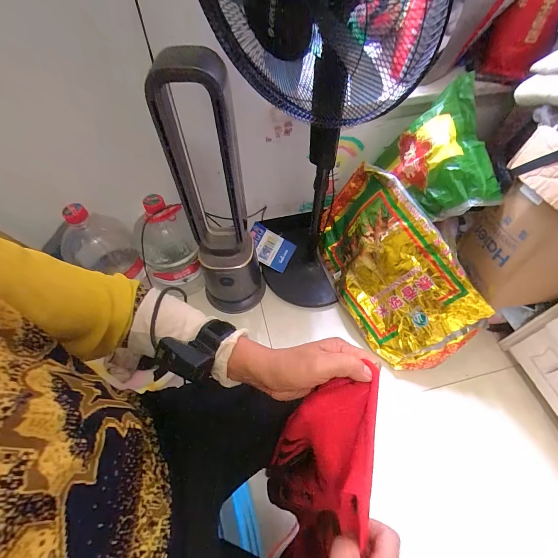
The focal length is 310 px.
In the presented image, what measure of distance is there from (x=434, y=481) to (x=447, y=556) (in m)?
0.167

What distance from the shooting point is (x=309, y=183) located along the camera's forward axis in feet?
4.057

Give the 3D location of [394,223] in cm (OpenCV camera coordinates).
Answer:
(38.3, -18.2, 101.4)

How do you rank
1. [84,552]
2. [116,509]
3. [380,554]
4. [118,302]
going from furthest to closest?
[118,302]
[380,554]
[116,509]
[84,552]

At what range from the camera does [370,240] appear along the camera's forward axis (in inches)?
42.59

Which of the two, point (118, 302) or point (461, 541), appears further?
point (461, 541)

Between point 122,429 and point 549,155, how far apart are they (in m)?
1.019

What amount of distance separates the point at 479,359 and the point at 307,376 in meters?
1.030

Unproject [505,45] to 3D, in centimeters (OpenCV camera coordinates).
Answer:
(73.2, -75.6, 99.1)

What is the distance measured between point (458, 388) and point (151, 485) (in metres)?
1.028

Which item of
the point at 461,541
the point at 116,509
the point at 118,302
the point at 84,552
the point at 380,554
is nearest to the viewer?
the point at 84,552

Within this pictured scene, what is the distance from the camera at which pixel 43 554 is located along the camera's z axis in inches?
7.69

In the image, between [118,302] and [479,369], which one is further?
[479,369]

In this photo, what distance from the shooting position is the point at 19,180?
99.7cm

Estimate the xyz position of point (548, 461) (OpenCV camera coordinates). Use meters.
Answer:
(0.801, 0.543, 0.911)

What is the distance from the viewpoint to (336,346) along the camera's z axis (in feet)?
1.049

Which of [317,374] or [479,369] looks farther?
[479,369]

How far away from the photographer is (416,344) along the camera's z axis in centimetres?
102.4

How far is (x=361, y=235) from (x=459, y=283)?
0.356 meters

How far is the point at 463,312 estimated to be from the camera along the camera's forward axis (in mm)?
942

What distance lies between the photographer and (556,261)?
78.0cm

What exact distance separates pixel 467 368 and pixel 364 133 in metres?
0.911

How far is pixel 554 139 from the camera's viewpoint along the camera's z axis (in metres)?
0.728
